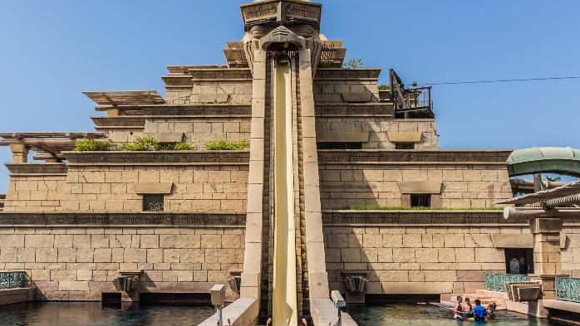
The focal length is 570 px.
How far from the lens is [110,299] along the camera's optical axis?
24.5m

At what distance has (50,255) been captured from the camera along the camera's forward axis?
25.1m

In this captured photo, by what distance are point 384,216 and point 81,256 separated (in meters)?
13.4

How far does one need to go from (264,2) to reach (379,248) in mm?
17325

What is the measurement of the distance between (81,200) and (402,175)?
624 inches

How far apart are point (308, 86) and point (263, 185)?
7075 mm

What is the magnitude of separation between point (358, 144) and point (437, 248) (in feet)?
27.9

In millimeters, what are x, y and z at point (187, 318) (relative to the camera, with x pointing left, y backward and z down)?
(3523, -19681, 5359)

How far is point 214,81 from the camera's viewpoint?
1392 inches

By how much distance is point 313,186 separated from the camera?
77.7 ft

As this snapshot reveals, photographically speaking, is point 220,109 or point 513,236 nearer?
point 513,236

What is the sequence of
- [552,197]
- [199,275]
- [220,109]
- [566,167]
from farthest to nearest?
[566,167], [220,109], [199,275], [552,197]

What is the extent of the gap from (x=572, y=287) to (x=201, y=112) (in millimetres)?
20704

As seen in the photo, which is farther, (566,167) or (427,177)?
(566,167)

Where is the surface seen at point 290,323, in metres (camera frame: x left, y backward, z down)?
(-0.01, -18.35, 5.14)

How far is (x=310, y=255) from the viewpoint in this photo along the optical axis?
21.0m

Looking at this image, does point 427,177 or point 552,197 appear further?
point 427,177

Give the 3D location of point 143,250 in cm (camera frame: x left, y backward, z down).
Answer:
(642, -2502, 385)

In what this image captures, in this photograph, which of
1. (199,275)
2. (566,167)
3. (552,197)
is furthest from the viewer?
(566,167)

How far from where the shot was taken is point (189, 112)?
105ft

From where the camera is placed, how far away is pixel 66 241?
25.2 m

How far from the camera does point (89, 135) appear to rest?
113ft

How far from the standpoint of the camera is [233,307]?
53.9 feet
